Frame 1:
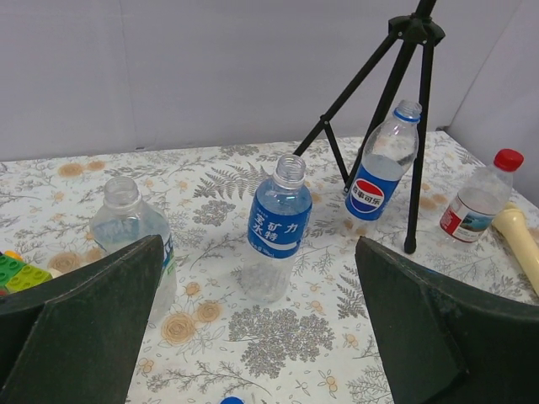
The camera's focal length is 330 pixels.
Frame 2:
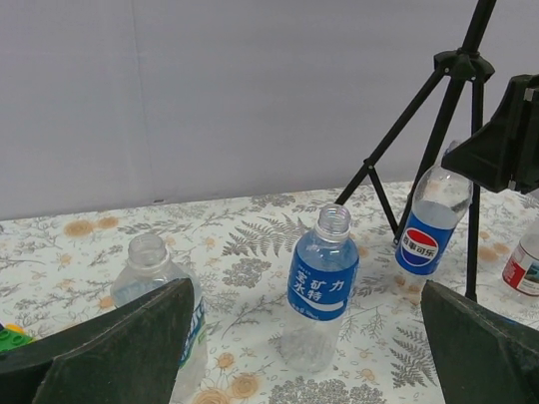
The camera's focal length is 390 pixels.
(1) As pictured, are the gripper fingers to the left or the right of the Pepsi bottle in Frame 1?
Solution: left
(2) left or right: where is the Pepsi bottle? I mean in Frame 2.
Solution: right
